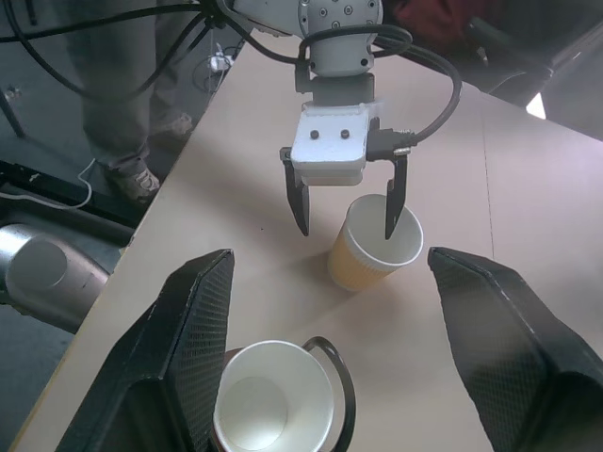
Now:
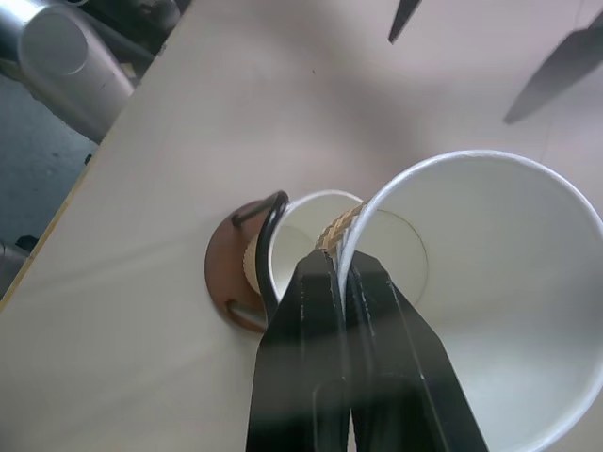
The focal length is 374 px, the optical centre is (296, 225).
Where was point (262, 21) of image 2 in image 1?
[212, 200]
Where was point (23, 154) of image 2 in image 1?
[32, 349]
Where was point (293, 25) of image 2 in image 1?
[239, 197]
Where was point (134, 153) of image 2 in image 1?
[108, 333]
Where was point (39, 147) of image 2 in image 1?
[48, 338]
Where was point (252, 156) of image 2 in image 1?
hidden
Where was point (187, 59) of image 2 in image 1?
[152, 243]
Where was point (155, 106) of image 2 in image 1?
[126, 288]
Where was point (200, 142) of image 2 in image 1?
hidden
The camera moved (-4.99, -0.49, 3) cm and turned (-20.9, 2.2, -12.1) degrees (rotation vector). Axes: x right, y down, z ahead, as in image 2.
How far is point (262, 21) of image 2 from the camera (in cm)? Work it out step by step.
Same point in image 1: (212, 200)
Lens distortion: small
Corrected for the turn = (212, 200) rotated by (20.9, -2.2, 12.1) degrees = (210, 31)
Disparity in x = 210 - 262 = -52 px
Pixels from centre = 210 - 296 = -86 px
Depth = (focal length * move right - pixels from centre * move ahead) / disparity = (374 * (-4.99) - (-86) * 3) / (-52) = (-1866.26 - (-258)) / (-52) = -1608.26 / (-52) = 30.9 cm
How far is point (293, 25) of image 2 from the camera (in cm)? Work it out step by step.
Same point in image 1: (239, 197)
Lens distortion: small
Corrected for the turn = (239, 197) rotated by (20.9, -2.2, 12.1) degrees = (241, 34)
Disparity in x = 241 - 293 = -52 px
Pixels from centre = 241 - 296 = -55 px
Depth = (focal length * move right - pixels from centre * move ahead) / disparity = (374 * (-4.99) - (-55) * 3) / (-52) = (-1866.26 - (-165)) / (-52) = -1701.26 / (-52) = 32.7 cm
